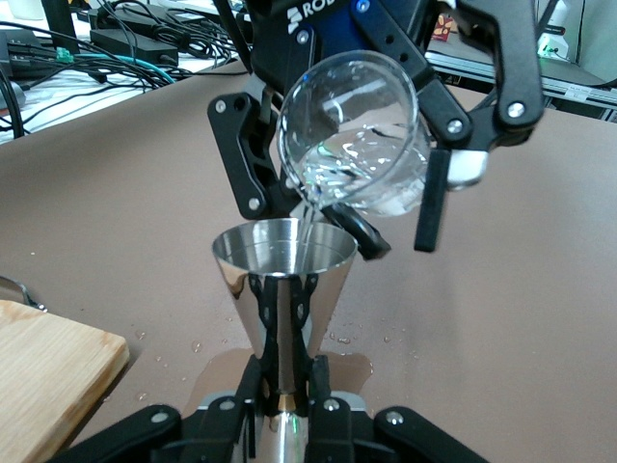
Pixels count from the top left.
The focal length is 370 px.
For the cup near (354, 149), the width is 0.061 metres.
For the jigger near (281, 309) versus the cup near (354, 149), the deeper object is the cup.
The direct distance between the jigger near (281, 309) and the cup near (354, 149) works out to 0.074 metres.
